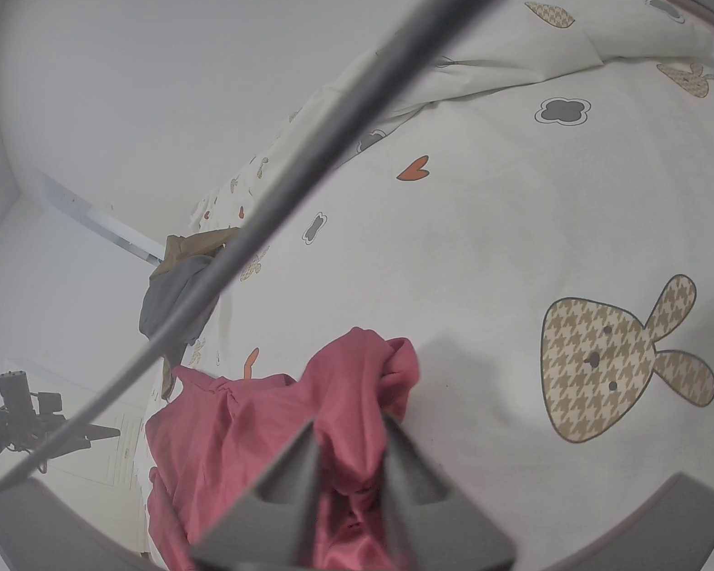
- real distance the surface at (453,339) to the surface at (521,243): 0.06 m
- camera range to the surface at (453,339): 0.11 m
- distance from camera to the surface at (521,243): 0.11 m
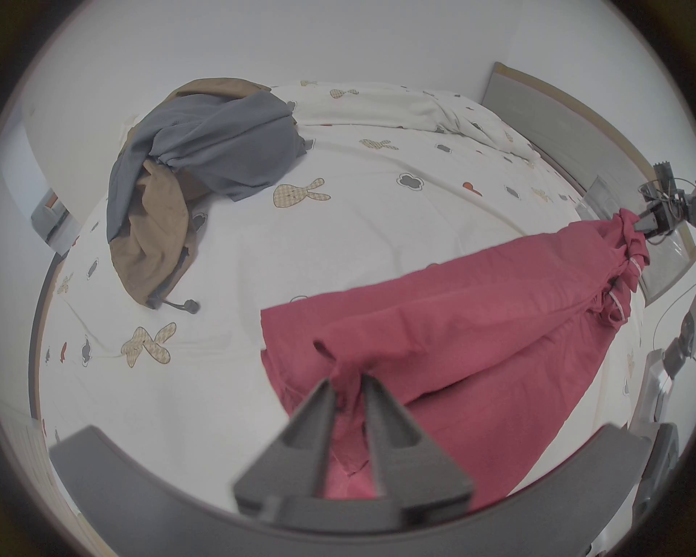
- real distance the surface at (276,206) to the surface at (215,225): 0.09 m
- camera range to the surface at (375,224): 0.22 m
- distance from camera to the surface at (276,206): 0.23 m
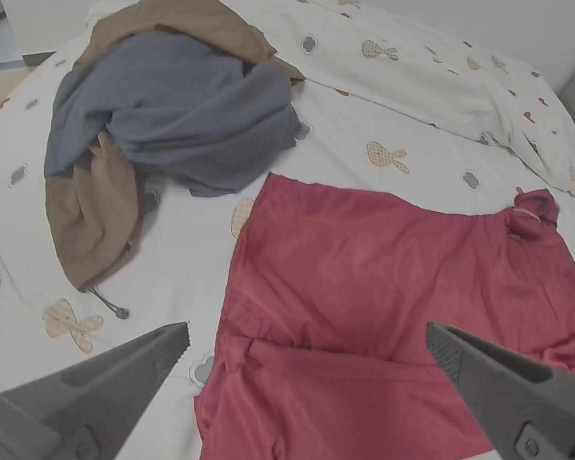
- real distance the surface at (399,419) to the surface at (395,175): 0.33 m
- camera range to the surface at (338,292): 0.28 m
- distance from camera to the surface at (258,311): 0.27 m
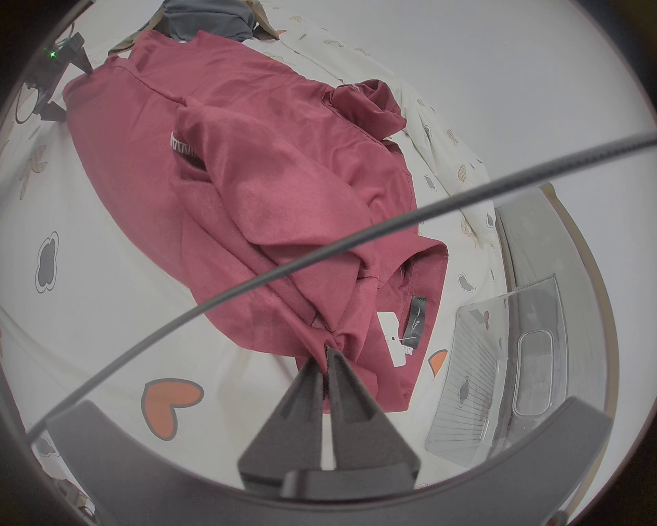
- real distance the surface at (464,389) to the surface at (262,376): 0.30 m
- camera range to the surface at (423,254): 0.18 m
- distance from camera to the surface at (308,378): 0.07 m
